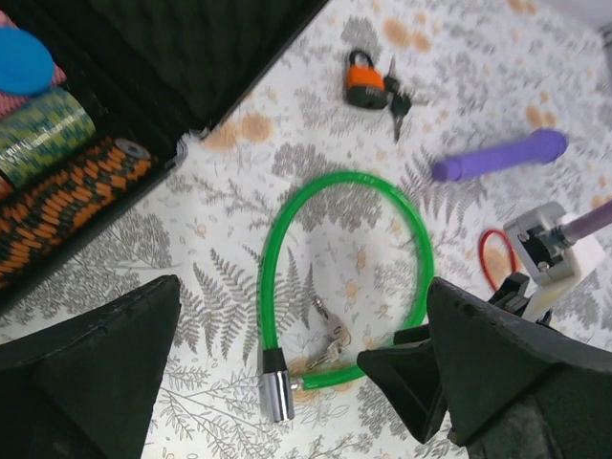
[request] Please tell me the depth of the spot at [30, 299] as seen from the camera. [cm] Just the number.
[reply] 28.6
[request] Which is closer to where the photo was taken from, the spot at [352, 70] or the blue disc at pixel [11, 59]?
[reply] blue disc at pixel [11, 59]
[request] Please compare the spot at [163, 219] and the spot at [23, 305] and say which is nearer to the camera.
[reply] spot at [23, 305]
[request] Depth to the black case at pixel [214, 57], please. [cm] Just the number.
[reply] 29.4
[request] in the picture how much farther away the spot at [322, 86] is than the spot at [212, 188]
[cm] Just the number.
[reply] 8.1
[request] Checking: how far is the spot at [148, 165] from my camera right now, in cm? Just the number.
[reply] 31.0
